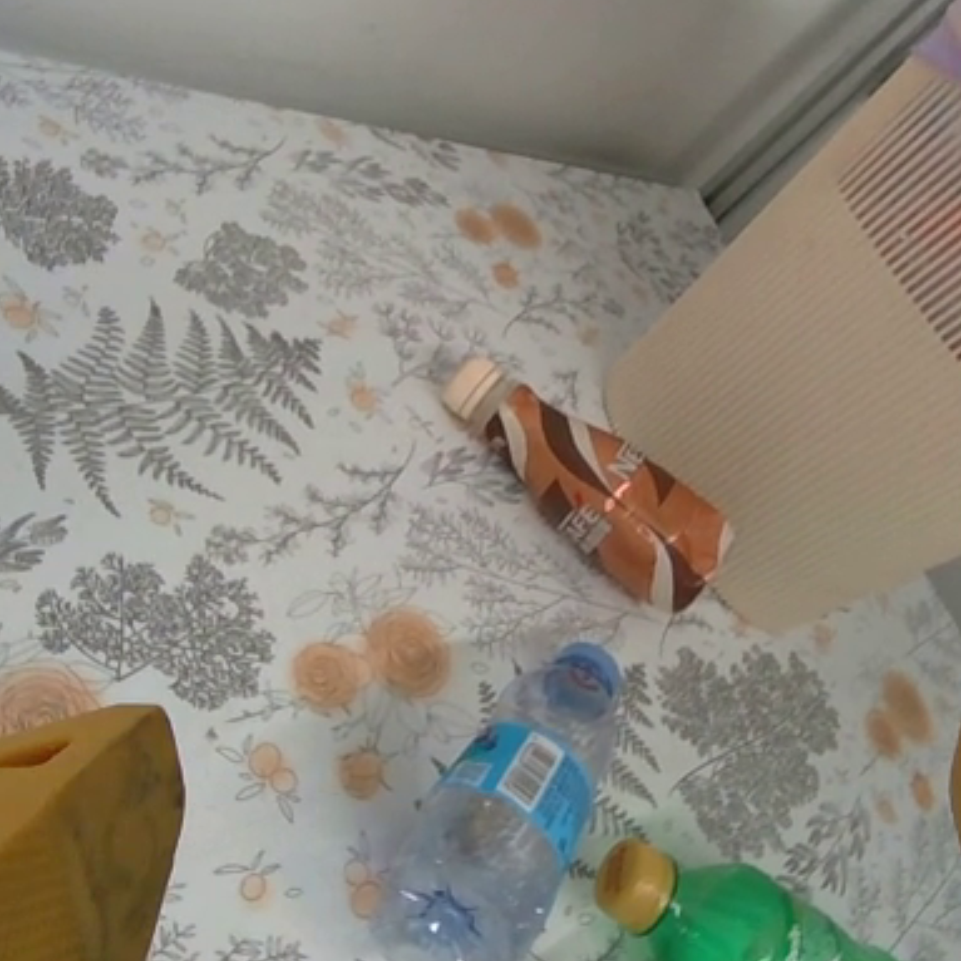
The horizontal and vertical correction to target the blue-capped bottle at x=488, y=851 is 2.2 cm left and 20.2 cm down.
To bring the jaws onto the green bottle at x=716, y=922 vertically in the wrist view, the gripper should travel 27.7 cm down.
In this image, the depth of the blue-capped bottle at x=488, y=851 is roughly 31.8 cm.
